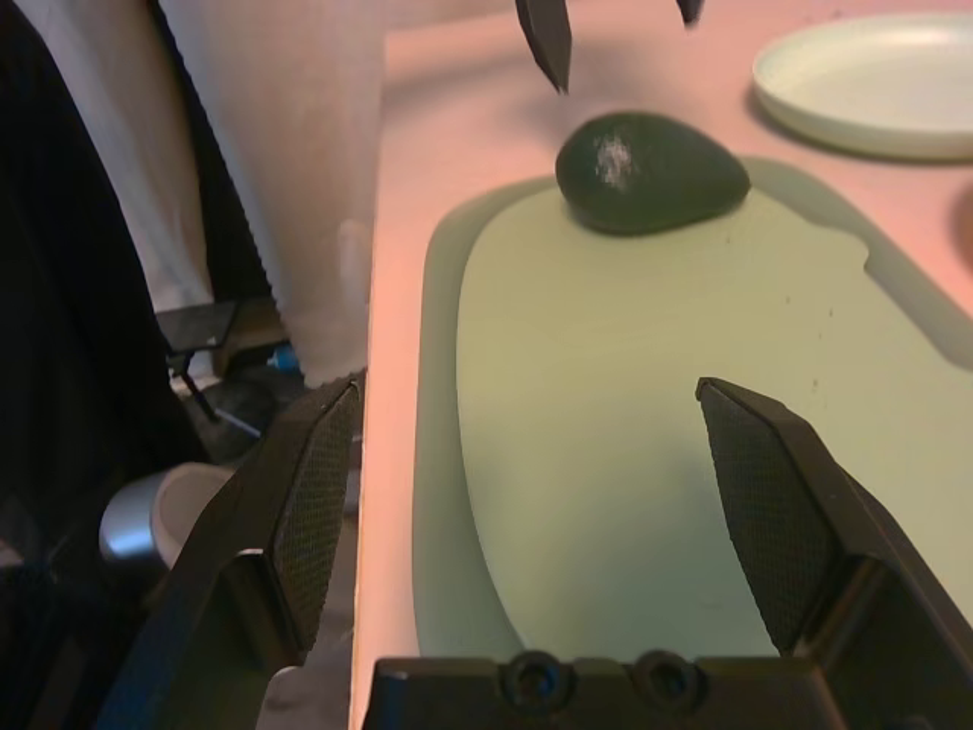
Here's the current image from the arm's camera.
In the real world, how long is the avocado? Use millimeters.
95
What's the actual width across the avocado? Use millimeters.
55
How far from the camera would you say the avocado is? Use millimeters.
278
